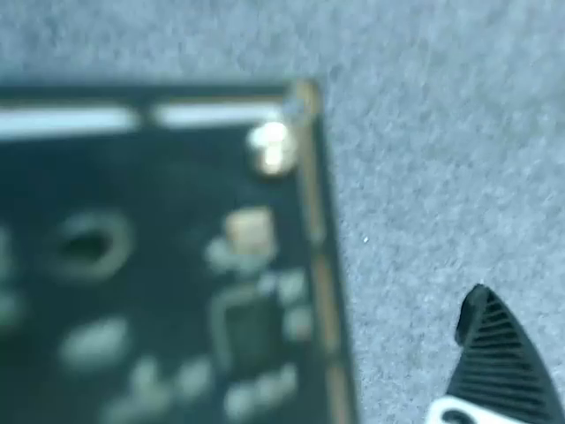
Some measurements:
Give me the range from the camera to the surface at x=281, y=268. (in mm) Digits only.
192
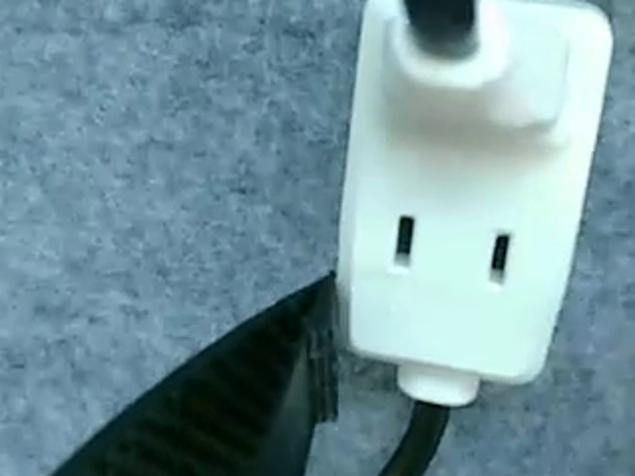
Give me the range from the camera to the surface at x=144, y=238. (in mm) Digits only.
143
